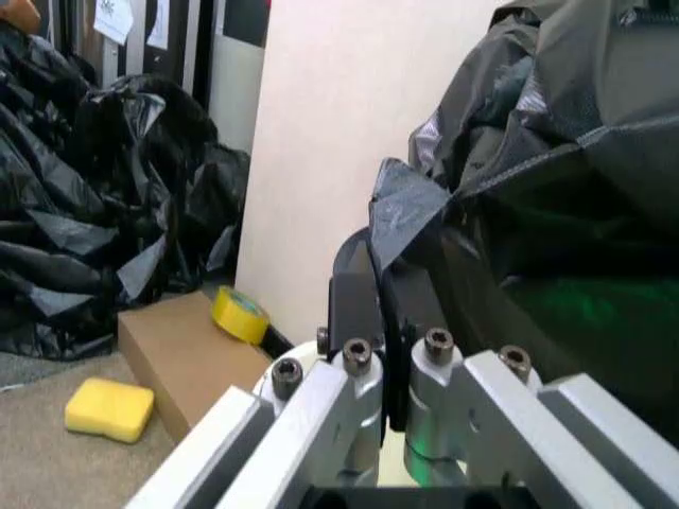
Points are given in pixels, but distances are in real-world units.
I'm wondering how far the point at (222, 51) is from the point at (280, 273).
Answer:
Roughly 629 mm.
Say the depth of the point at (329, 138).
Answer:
Roughly 645 mm.
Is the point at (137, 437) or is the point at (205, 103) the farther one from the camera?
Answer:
The point at (205, 103).
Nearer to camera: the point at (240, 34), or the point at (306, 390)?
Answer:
The point at (306, 390).
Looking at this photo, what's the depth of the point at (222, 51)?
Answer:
Roughly 1057 mm.
